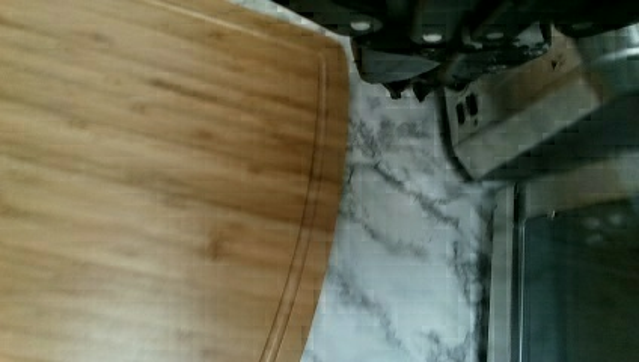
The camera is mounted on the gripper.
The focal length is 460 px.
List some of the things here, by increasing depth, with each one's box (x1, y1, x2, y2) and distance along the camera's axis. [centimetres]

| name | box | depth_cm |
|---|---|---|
| silver toaster oven | [445, 24, 639, 362] | 28.8 |
| wooden cutting board | [0, 0, 348, 362] | 32.0 |

